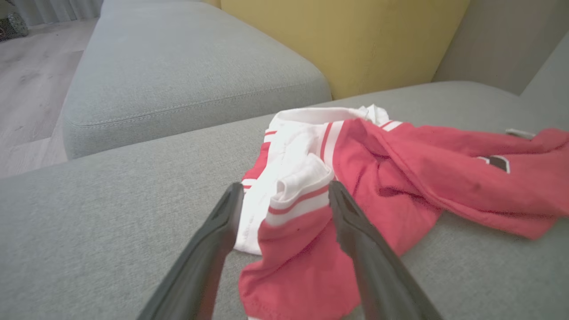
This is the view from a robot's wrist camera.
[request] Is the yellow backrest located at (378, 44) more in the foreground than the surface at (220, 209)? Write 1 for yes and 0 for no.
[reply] 0
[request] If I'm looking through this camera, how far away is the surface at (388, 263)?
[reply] 0.063 metres
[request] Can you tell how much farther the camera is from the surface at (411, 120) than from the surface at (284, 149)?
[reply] 0.097 metres
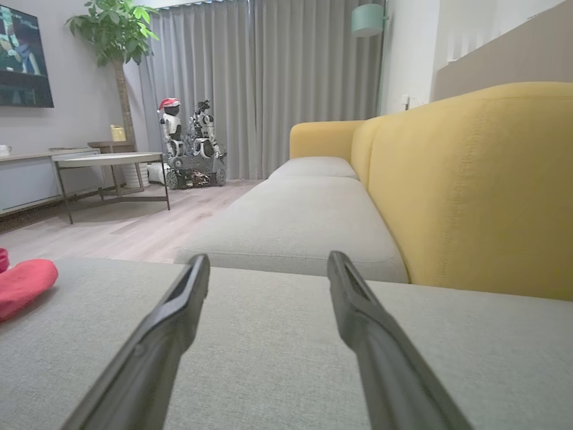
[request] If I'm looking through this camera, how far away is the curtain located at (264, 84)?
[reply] 3.677 metres
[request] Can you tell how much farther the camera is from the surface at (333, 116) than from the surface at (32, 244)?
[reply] 2.037 metres
